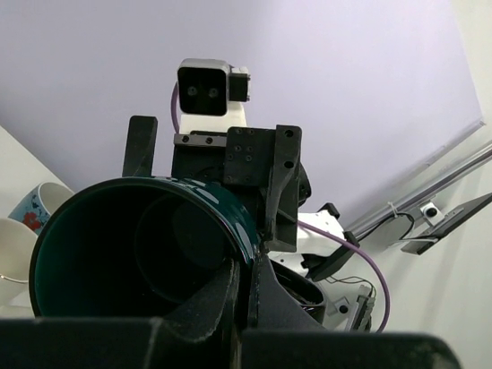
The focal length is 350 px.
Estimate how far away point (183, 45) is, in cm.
67.4
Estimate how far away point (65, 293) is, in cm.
14.6
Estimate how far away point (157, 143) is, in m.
0.75
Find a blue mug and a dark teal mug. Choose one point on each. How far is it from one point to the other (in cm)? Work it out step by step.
Blue mug: pixel (35, 210), depth ≈ 46.8 cm
Dark teal mug: pixel (133, 245), depth ≈ 18.8 cm
Gap in the image plane ≈ 23.9 cm
Depth gap = 46.8 − 18.8 = 28.0 cm
Straight-line distance = √(gap in the image plane² + depth gap²) = √(23.9² + 28.0²) = 36.8 cm
